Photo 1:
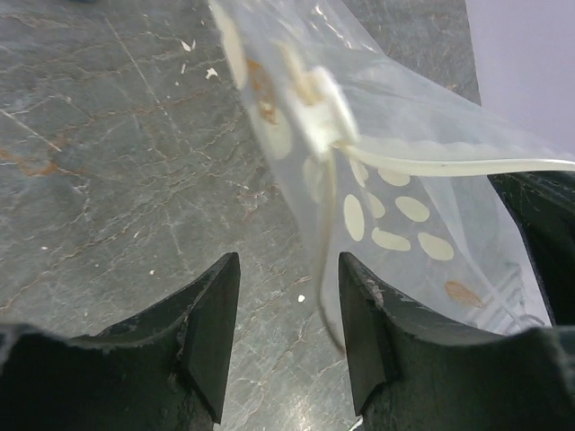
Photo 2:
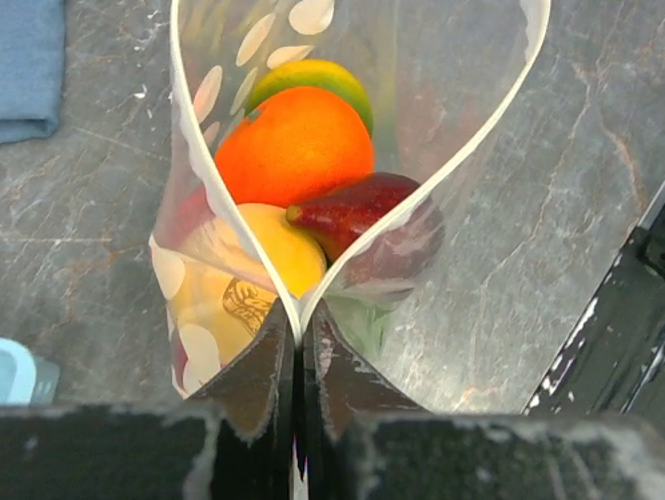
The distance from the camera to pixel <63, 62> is 38.0 cm.
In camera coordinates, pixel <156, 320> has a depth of 35.3 cm.
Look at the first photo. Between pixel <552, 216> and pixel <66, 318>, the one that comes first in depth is pixel <552, 216>.
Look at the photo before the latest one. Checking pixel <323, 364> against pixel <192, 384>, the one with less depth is pixel <192, 384>.
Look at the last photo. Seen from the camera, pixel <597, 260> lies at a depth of 41.9 cm.
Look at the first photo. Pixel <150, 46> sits 23.8 cm from the camera.
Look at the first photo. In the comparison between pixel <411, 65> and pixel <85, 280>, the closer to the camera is pixel <85, 280>.
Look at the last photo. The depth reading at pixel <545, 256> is 41.3 cm.
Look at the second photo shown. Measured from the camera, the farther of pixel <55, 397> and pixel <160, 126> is pixel <160, 126>.
